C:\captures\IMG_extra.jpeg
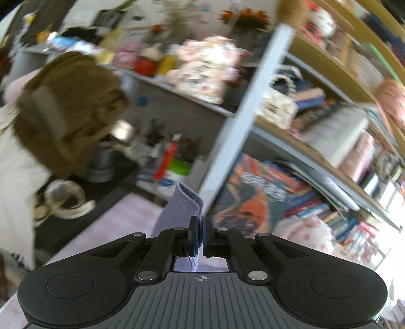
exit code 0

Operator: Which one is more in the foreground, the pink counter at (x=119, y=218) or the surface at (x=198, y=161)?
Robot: pink counter at (x=119, y=218)
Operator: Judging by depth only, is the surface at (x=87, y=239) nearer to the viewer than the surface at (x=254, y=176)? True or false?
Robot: True
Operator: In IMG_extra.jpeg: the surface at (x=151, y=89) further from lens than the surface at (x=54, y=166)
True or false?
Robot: True
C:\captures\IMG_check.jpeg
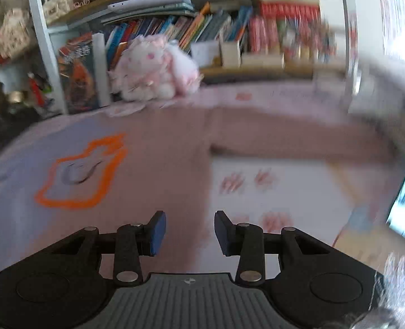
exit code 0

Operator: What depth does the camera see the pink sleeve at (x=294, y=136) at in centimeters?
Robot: 29.6
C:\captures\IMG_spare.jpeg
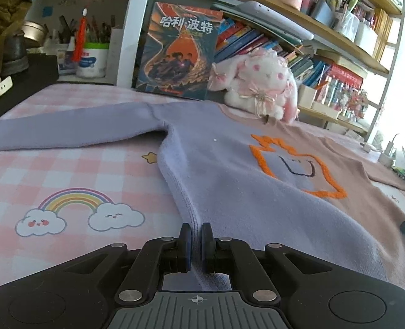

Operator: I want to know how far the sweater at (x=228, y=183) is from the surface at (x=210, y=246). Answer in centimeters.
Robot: 11.0
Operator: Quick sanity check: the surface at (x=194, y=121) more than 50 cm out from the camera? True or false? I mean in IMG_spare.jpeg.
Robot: False
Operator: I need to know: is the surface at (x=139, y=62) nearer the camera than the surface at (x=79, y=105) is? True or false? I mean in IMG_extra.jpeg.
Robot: False
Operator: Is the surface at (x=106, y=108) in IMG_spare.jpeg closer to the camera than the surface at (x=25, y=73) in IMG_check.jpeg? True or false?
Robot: True
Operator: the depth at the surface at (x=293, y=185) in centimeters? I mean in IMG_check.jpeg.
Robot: 21.9
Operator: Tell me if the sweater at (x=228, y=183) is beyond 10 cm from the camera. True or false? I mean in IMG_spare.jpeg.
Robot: True
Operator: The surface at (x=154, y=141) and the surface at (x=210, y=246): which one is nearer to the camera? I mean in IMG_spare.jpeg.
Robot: surface at (x=210, y=246)
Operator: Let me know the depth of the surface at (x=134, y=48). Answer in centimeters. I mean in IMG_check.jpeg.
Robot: 44.3
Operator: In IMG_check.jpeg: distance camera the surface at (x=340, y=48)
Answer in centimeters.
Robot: 47.7
